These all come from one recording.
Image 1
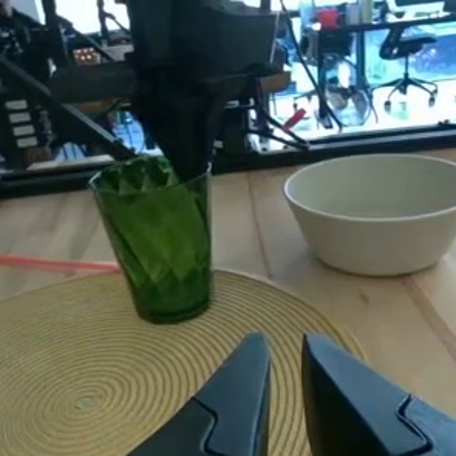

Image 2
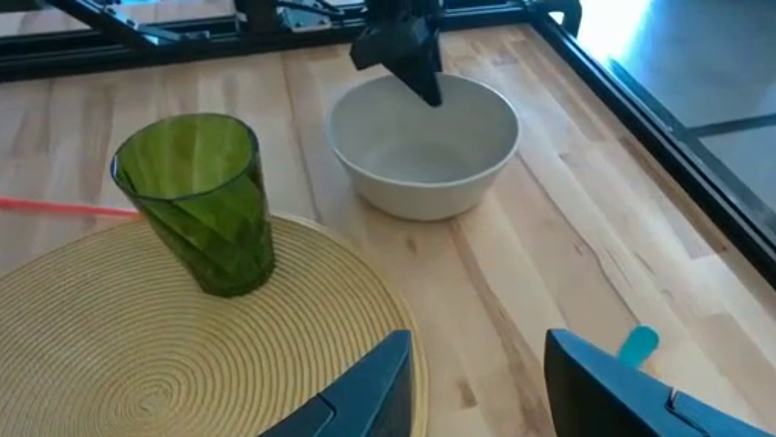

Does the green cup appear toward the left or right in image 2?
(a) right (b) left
b
